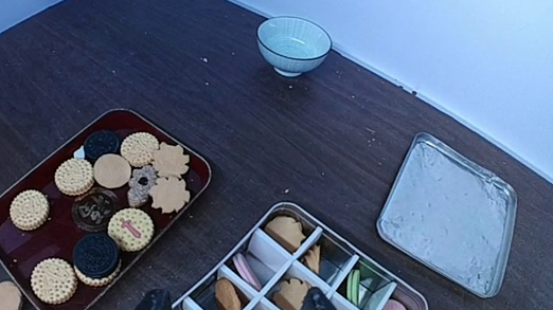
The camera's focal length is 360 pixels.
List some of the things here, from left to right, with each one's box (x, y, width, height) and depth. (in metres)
round beige cookie: [10, 189, 40, 42], 0.342 m
round beige cookie: [31, 258, 46, 47], 0.292 m
round beige cookie: [54, 159, 40, 37], 0.377 m
round beige cookie: [74, 265, 47, 22], 0.297 m
black sandwich cookie: [84, 130, 36, 34], 0.411 m
round beige cookie: [93, 153, 38, 36], 0.389 m
round beige cookie: [108, 208, 47, 44], 0.343 m
round beige cookie: [121, 132, 38, 35], 0.414 m
leaf-shaped cookie: [149, 177, 42, 37], 0.371 m
leaf-shaped cookie: [153, 143, 37, 34], 0.399 m
pink cookie: [233, 254, 29, 37], 0.293 m
light blue bowl: [257, 17, 75, 60], 0.554 m
silver metal tray: [377, 133, 140, 165], 0.384 m

